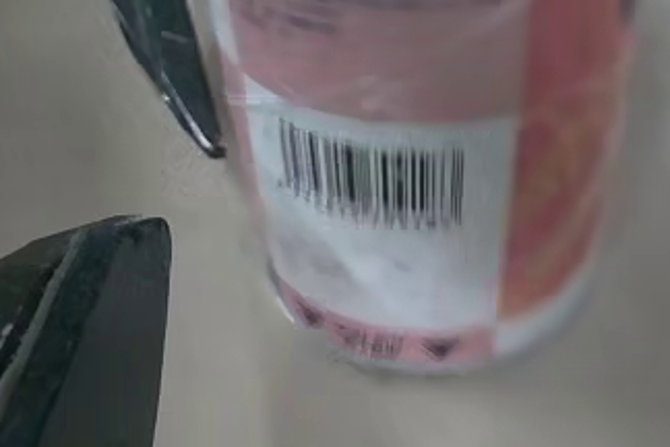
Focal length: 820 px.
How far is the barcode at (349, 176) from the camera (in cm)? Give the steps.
Real size ≈ 2.4 cm
Edges: (283, 166), (461, 194)
Apparent size = √((461 - 283)² + (194 - 166)²) = 180 px
Distance from the camera = focal length × real size / apparent size = 820 × 2.4 / 180 = 10.9 cm
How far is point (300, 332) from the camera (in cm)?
13.4
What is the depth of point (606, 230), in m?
0.147
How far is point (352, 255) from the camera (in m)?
0.117
